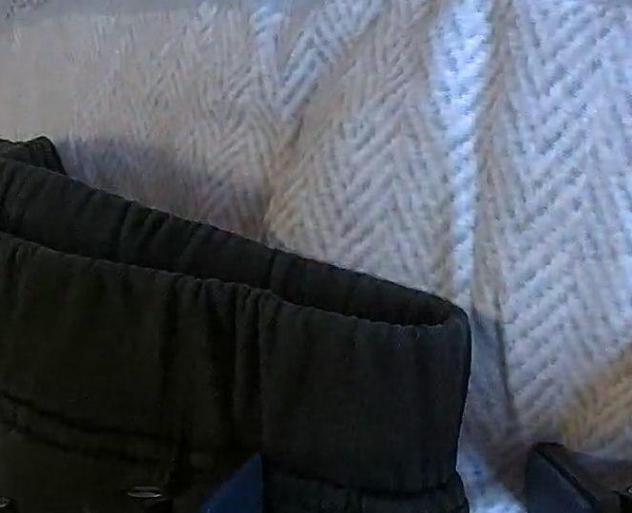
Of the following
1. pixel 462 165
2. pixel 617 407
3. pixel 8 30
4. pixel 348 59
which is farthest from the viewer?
pixel 8 30

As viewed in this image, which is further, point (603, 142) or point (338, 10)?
point (338, 10)

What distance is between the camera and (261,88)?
0.669ft

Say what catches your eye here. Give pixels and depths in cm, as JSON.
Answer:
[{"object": "black trousers", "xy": [200, 352], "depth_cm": 15.9}]

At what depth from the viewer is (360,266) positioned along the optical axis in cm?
16.5

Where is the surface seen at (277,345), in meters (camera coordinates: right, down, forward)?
(-0.008, 0.019, 0.148)

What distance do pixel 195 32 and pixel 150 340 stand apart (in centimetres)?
11.9

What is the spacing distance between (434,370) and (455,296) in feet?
0.06

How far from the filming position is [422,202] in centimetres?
15.5

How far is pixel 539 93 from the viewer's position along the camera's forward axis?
13.2cm

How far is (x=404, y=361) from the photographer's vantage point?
0.13 m

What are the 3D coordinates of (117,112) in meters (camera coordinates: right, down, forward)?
(-0.079, -0.057, 0.271)

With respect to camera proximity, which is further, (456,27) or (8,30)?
(8,30)

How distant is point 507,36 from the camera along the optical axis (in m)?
0.14

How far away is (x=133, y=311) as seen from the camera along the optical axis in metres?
0.17

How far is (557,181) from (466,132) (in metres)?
0.03

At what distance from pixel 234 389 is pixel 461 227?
6.1 cm

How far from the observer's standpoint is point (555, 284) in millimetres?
126
